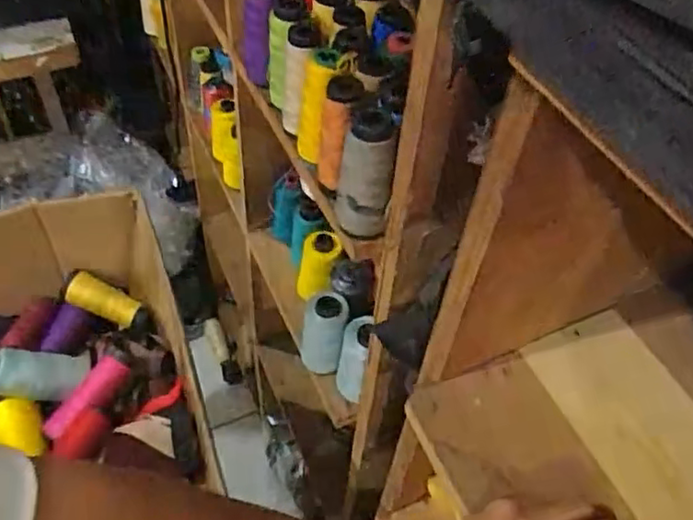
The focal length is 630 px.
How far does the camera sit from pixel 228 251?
1.42 metres

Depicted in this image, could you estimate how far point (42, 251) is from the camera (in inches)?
33.76

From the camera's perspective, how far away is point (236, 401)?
5.015 feet

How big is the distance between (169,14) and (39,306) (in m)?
0.55

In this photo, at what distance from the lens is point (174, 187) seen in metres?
1.40

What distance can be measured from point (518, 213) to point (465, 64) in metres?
0.10

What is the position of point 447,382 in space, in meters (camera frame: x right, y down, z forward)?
(0.080, 0.093, 0.509)

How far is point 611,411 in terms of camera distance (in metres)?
0.49

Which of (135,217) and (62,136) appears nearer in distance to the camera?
(135,217)

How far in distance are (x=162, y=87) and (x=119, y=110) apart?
16.1 cm

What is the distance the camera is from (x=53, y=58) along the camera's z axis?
3.745 ft

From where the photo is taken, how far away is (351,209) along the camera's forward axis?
1.702 feet

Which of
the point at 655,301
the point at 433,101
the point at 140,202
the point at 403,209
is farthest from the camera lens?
the point at 140,202

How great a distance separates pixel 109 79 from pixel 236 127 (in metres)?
0.72

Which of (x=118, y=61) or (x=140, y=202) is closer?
(x=140, y=202)

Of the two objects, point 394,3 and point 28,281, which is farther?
point 28,281

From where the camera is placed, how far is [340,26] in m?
0.56

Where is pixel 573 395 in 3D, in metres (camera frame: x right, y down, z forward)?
(0.178, 0.103, 0.505)

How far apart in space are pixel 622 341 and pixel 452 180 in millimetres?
204

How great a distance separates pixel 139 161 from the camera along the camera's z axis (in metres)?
1.37

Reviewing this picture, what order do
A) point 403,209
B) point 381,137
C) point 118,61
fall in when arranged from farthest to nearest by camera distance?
point 118,61 > point 403,209 > point 381,137

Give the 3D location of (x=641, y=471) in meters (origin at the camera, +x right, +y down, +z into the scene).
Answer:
(0.213, 0.149, 0.470)

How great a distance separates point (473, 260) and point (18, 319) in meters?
0.72
